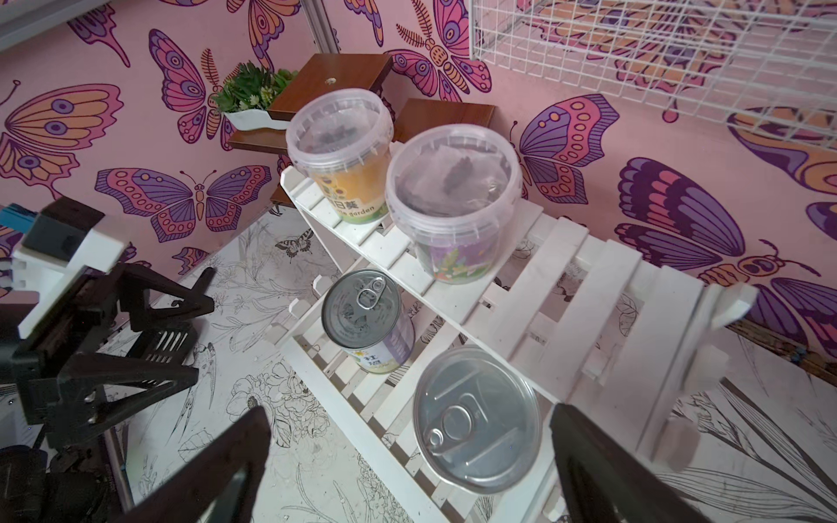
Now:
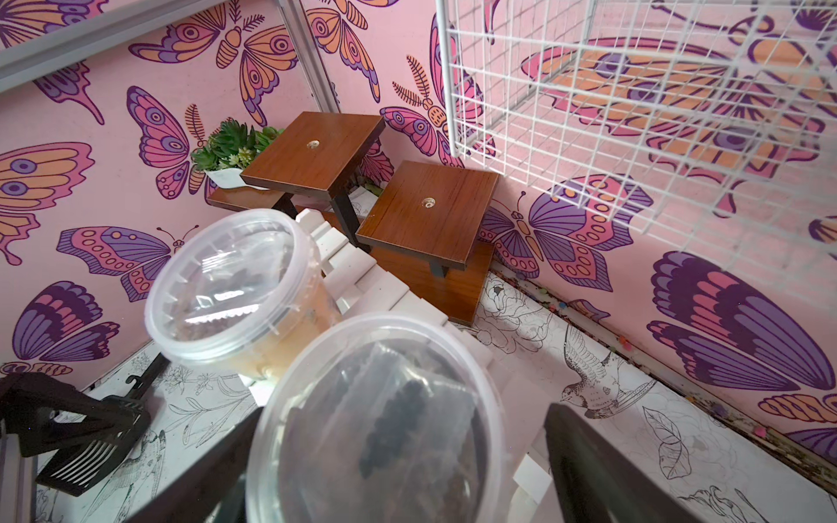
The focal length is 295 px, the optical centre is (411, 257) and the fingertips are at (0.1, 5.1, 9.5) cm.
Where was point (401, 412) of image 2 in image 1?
[460, 170]
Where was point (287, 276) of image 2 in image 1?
[378, 123]
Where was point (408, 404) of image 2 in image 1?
[463, 166]
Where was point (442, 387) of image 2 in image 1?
[481, 157]
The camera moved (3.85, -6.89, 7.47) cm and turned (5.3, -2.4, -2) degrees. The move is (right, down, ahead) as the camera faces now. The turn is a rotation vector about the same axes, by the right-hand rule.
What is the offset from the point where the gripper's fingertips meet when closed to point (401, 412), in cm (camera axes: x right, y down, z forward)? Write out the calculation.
Match in image 1: (460, 170)
Lens distortion: small, but non-square pixels can throw off triangulation
Depth by eye ≈ 8.2 cm
Right of the camera ≈ -0.3 cm
Down from the camera ≈ 4.1 cm
From the fingertips = (right, down, depth) − fingertips = (-0.3, 4.1, 8.2) − (0.1, 5.1, 9.5) = (-0.4, -1.0, -1.3) cm
Is that point where the fingertips would close? maybe
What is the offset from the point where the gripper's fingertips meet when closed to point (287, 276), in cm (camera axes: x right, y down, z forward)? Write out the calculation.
Match in image 1: (378, 123)
Lens distortion: small, but non-square pixels can throw off triangulation
Depth by eye ≈ 11.5 cm
Right of the camera = (x − centre x) × depth ÷ focal length = (287 − 411) × 11.5 ÷ 295 = -4.8 cm
Down from the camera = (y − centre y) × depth ÷ focal length = (276 − 257) × 11.5 ÷ 295 = 0.7 cm
From the fingertips = (right, down, depth) − fingertips = (-4.8, 0.7, 11.5) − (0.1, 5.1, 9.5) = (-4.9, -4.4, 2.0) cm
Is that point where the fingertips would close? no
